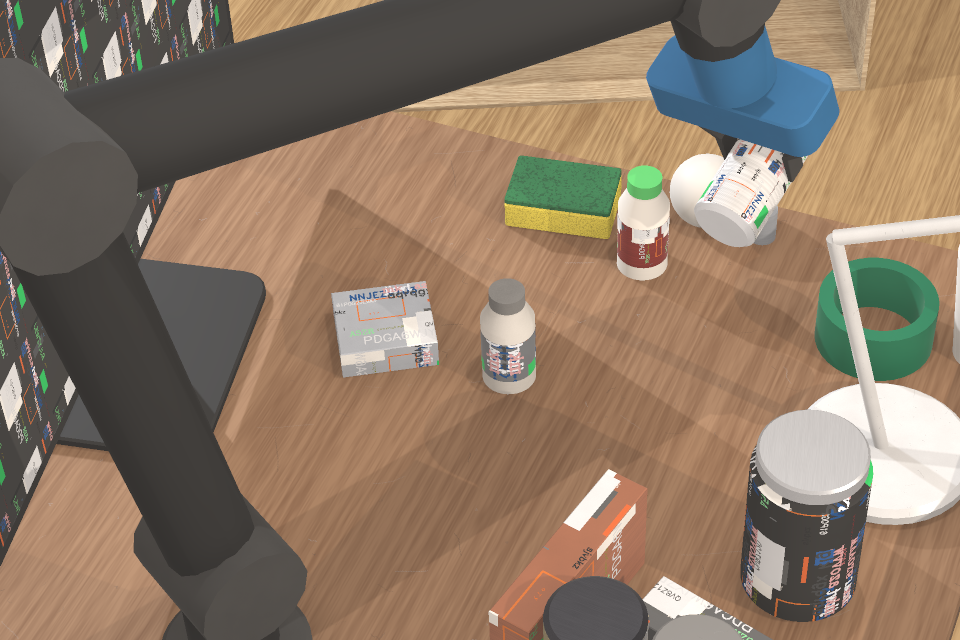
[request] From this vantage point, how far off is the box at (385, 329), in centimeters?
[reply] Roughly 180 cm.
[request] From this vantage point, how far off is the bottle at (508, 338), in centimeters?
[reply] Roughly 174 cm.
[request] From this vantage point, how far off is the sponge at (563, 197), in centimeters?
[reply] Roughly 190 cm.
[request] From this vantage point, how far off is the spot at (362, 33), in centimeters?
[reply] Roughly 127 cm.
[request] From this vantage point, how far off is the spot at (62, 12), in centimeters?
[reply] Roughly 153 cm.
